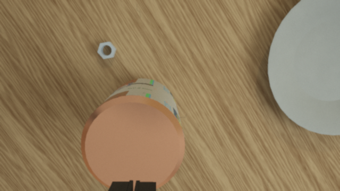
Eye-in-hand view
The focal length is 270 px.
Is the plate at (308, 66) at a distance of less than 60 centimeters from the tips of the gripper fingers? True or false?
True.
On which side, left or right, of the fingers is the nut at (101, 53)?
Left.
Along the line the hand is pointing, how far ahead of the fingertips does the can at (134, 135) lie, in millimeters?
87 millimeters.
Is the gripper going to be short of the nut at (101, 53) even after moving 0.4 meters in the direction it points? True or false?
False.
